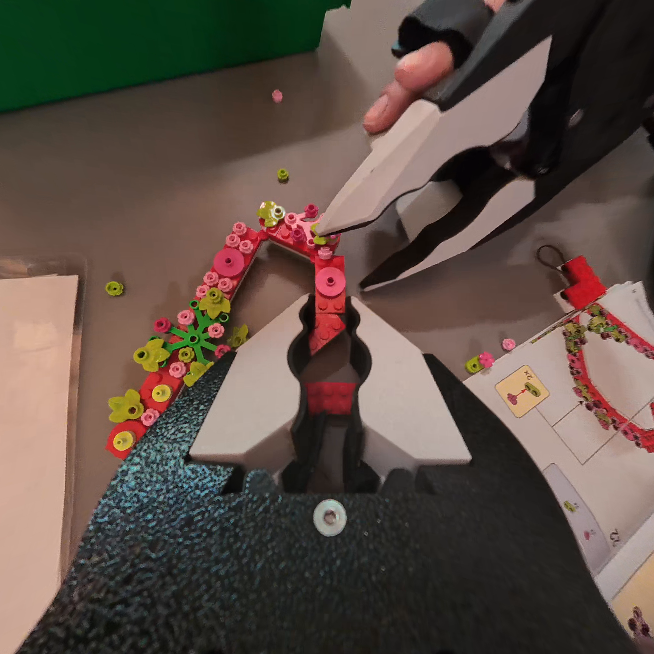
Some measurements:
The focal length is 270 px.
| sensor-to-spot at pixel (375, 640) distance | 3.7 cm |
| sensor-to-spot at pixel (129, 114) distance | 18.1 cm |
| sensor-to-spot at pixel (558, 403) distance | 17.9 cm |
